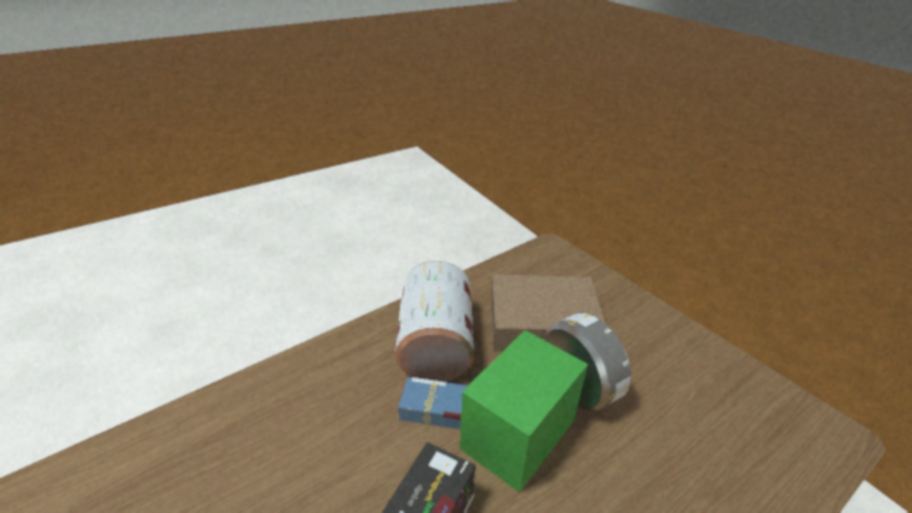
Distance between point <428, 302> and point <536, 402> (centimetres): 14.7
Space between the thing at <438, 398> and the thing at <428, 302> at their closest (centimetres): 0.5
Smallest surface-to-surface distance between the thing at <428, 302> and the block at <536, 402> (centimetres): 3.6
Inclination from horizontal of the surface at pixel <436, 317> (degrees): 3
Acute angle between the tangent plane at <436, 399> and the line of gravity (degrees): 90
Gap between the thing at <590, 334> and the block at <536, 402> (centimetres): 0.9
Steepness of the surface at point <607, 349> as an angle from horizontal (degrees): 31
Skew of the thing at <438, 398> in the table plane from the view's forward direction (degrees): 81
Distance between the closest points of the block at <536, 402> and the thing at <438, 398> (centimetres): 0.5
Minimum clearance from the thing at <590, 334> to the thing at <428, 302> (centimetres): 6.7
